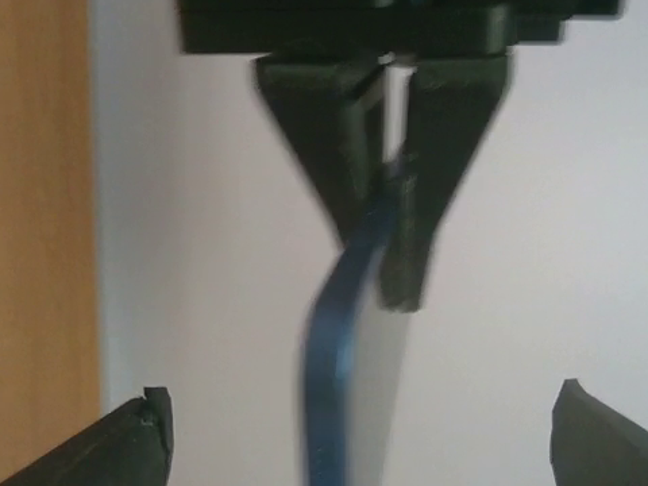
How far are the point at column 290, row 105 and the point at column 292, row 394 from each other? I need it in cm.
Close to 47.3 centimetres.

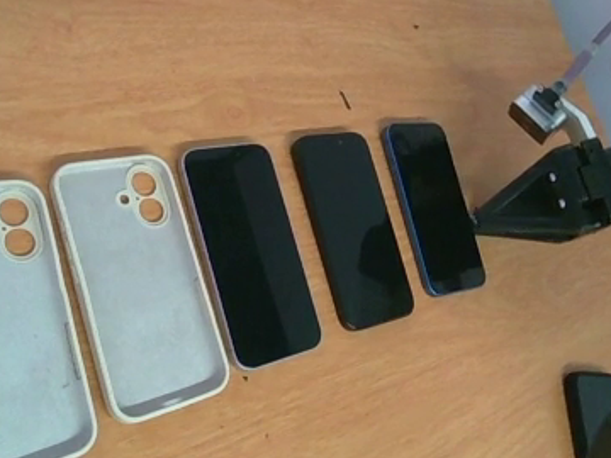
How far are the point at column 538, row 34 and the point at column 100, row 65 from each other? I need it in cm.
Close to 53.4 centimetres.

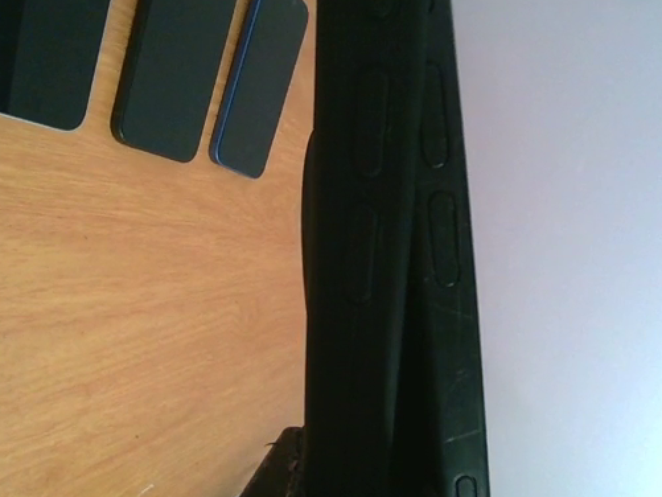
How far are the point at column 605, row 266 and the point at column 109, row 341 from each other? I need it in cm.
Close to 59.1 centimetres.

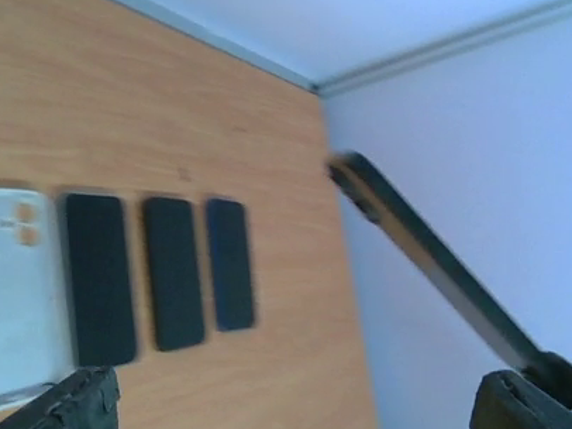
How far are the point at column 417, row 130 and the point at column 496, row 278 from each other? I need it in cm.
Close to 26.5 centimetres.

